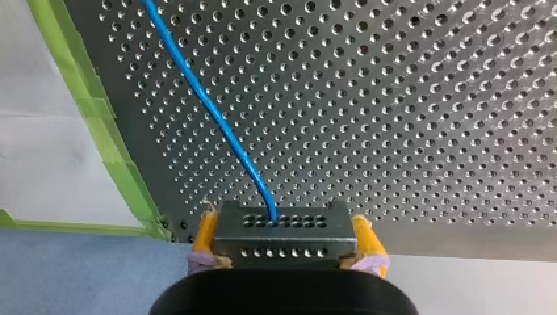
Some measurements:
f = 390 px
(1) How far does the camera sit from the spot at pixel x=68, y=286, in metres?
Solution: around 0.740 m
(2) How far does the camera sit from the spot at pixel x=378, y=124, in metres?
Solution: around 0.380 m
(3) How far does the camera sit from the spot at pixel x=322, y=62, in metres?
Solution: around 0.349 m
(4) How far does the camera sit from the spot at pixel x=8, y=46, in metres?
Solution: around 0.408 m
(5) How far does the camera sit from the spot at pixel x=160, y=196, in metres?
Solution: around 0.516 m
(6) How far does the camera sit from the spot at pixel x=439, y=176, in metres?
Solution: around 0.409 m
